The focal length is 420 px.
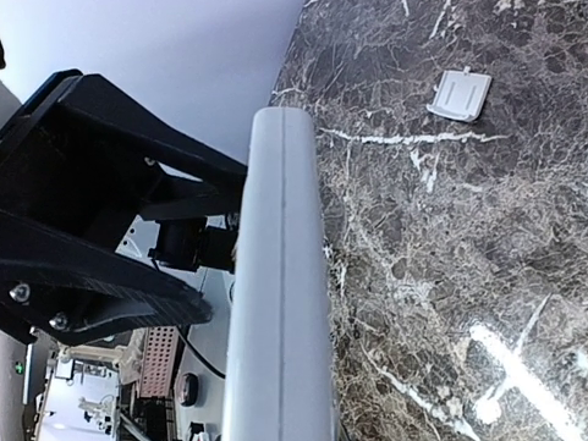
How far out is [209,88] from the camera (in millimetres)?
706

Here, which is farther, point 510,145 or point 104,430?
point 104,430

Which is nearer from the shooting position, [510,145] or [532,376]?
[532,376]

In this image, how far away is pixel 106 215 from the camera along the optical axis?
0.546 feet

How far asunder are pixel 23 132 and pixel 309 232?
0.11 metres

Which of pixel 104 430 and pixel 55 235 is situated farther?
pixel 104 430

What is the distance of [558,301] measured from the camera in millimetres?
171

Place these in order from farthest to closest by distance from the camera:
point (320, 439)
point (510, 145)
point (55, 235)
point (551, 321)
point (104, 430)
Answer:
point (104, 430) > point (510, 145) > point (551, 321) > point (55, 235) > point (320, 439)

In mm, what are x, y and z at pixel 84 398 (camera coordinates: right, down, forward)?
(-1942, 1656, 3324)

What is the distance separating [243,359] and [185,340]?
91.2 centimetres

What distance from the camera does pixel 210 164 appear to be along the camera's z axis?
12.3cm

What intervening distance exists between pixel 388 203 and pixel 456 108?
0.311ft

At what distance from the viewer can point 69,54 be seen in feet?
2.03

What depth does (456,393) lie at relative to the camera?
0.701ft

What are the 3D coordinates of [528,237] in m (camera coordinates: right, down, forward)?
(0.123, 0.008, 0.196)

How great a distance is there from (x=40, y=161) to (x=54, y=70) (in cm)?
63.7

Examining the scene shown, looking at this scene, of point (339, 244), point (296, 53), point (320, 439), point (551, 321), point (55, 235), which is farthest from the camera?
point (296, 53)

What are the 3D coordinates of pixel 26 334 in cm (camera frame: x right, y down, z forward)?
(-10.8, 4.5, 14.1)

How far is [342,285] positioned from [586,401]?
23.6cm

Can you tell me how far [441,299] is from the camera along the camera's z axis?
0.808ft

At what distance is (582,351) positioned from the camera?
0.496 feet

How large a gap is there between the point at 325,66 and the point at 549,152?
362 mm

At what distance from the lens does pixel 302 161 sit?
0.09 metres
